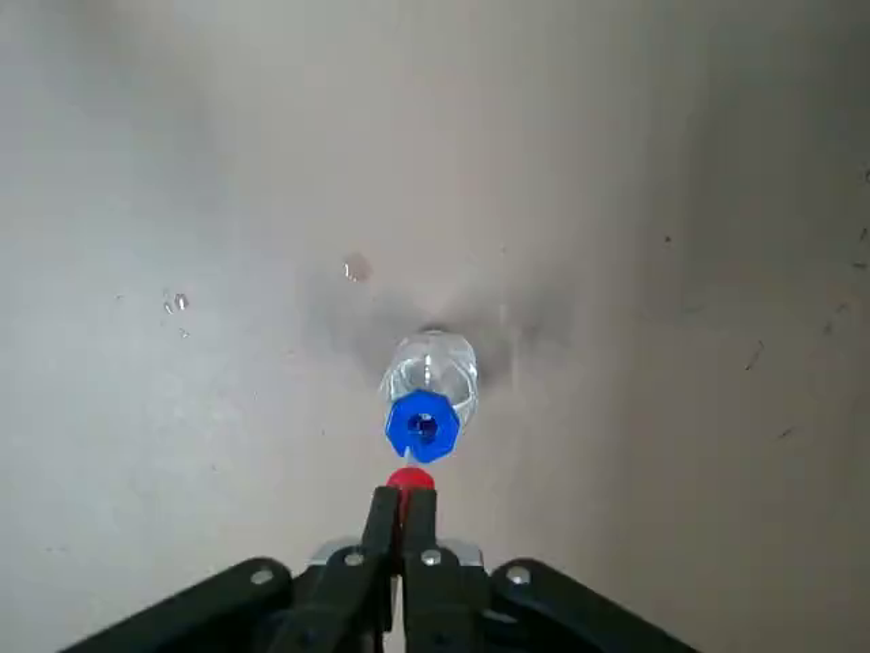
**offset fingertips→the thin red-tipped dropper at pixel (409, 480), gripper frame, all three axes
Roughly is fine. Say it as you would aloud.**
Zero millimetres to the right, eight millimetres up, four millimetres forward.

